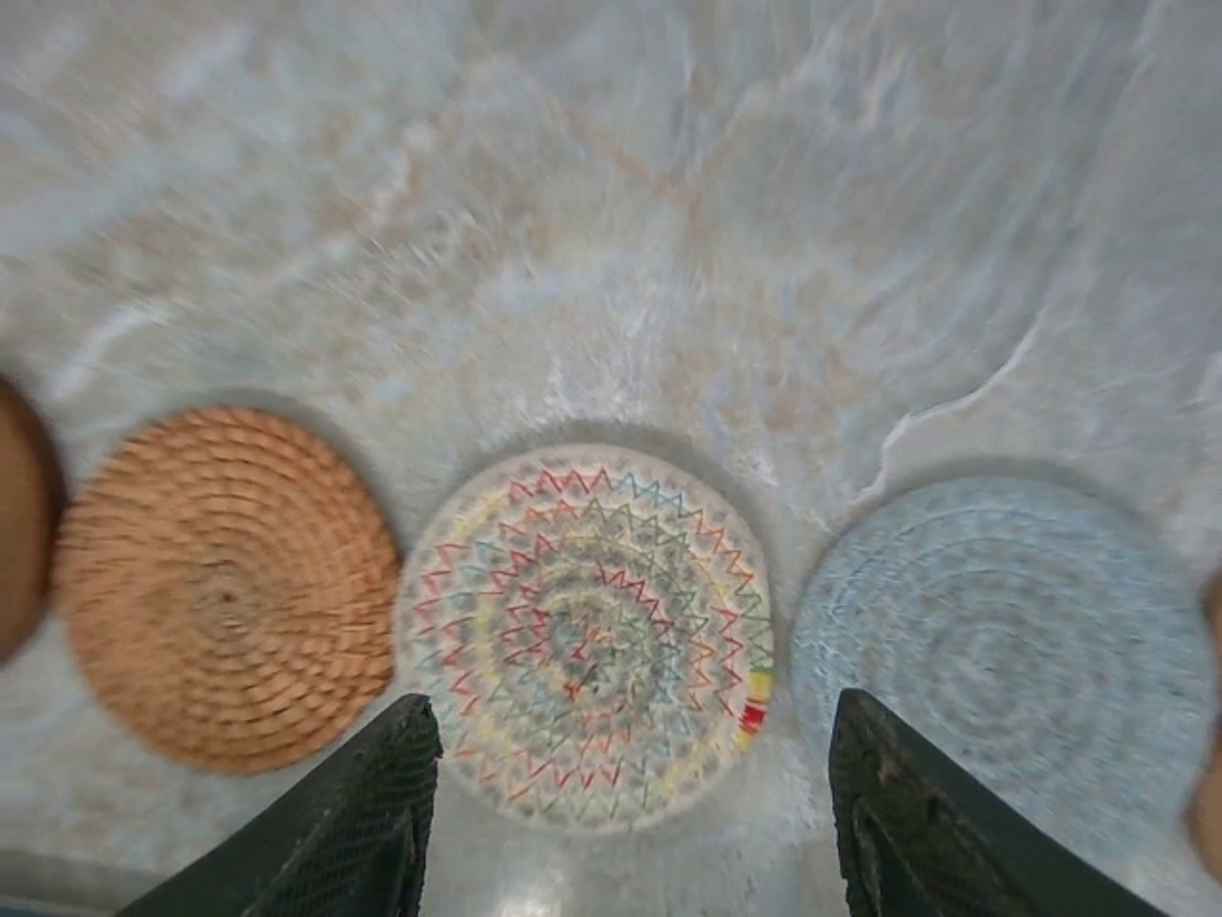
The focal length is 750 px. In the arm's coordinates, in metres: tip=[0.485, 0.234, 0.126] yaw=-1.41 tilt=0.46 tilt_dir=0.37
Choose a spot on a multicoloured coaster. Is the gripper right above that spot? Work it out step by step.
Multicoloured coaster: at (590, 635)
Where the gripper would land: (673, 589)
Error right in the image ≈ -0.022 m
Error up in the image ≈ -0.013 m
Image right, in the arm's axes = (cos(yaw), sin(yaw)) = (cos(-1.41), sin(-1.41)) = (0.160, -0.987)
Image up, in the arm's axes = (-sin(yaw), cos(yaw)) = (0.987, 0.160)
Move = error right × image right + error up × image up = -0.022 × (0.160, -0.987) + (-0.013) × (0.987, 0.160) = (-0.016, 0.020) m
Goal = tip + move = (0.485, 0.234) + (-0.016, 0.020) = (0.469, 0.254) m
Length of the move = √((-0.016)² + 0.020²) = 0.026 m
Lined up (within 0.02 m)? 0.026 ≥ 0.02, so no
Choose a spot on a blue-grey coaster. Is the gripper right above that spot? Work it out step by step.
Blue-grey coaster: at (1001, 660)
Where the gripper would land: (673, 589)
Error right in the image ≈ 0.085 m
Error up in the image ≈ -0.018 m
Image right, in the arm's axes = (cos(yaw), sin(yaw)) = (cos(-1.41), sin(-1.41)) = (0.160, -0.987)
Image up, in the arm's axes = (-sin(yaw), cos(yaw)) = (0.987, 0.160)
Move = error right × image right + error up × image up = 0.085 × (0.160, -0.987) + (-0.018) × (0.987, 0.160) = (-0.004, -0.087) m
Goal = tip + move = (0.485, 0.234) + (-0.004, -0.087) = (0.481, 0.147) m
Length of the move = √((-0.004)² + (-0.087)²) = 0.087 m
Lined up (within 0.02 m)? 0.087 ≥ 0.02, so no
